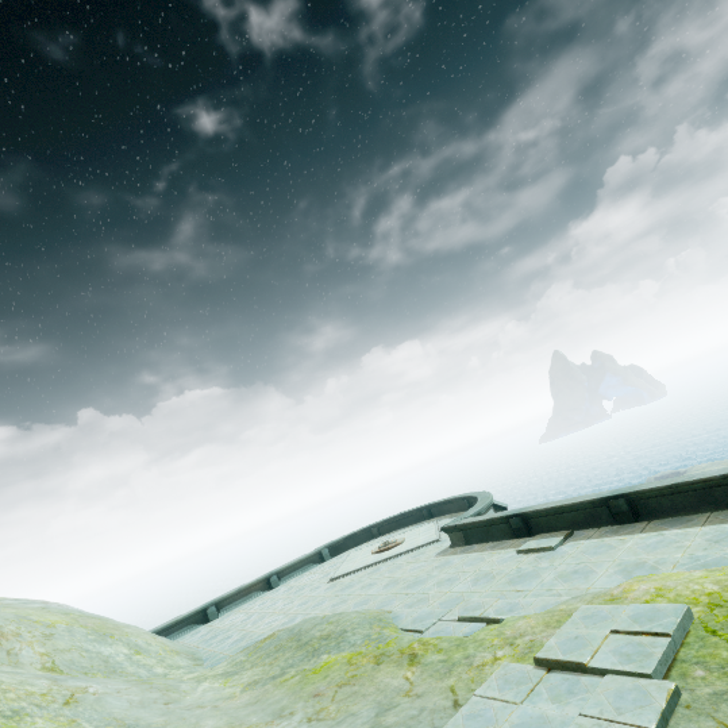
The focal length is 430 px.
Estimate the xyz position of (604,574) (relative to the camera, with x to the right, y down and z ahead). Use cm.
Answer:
(550, 491, 1017)

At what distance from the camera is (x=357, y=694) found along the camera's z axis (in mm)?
7624

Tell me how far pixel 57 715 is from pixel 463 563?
38.8ft

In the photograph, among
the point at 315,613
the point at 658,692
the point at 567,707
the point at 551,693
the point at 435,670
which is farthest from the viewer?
the point at 315,613

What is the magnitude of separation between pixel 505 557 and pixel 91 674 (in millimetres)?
13009

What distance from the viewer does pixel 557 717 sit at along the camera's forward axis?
505 centimetres

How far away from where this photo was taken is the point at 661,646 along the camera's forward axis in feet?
18.1

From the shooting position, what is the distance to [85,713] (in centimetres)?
797

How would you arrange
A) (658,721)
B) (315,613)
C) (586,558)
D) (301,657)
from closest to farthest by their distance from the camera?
(658,721)
(301,657)
(586,558)
(315,613)

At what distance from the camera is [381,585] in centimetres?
1650

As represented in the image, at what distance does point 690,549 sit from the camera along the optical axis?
9821 mm

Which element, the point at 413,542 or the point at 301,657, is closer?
the point at 301,657

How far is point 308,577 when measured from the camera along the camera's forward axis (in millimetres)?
23901

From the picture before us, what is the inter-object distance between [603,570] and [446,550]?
851 centimetres

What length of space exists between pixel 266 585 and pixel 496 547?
48.8ft

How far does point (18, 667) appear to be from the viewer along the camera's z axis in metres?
11.3

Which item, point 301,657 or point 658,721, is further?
point 301,657

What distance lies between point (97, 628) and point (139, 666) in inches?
105

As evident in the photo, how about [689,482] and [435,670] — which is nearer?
[435,670]

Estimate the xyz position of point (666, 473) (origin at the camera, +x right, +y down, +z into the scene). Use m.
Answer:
(38.73, 14.38, 57.12)

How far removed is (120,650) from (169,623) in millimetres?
7652

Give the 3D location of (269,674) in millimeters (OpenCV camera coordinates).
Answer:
(-2288, 7487, 10248)

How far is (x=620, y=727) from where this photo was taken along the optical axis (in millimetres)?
4555
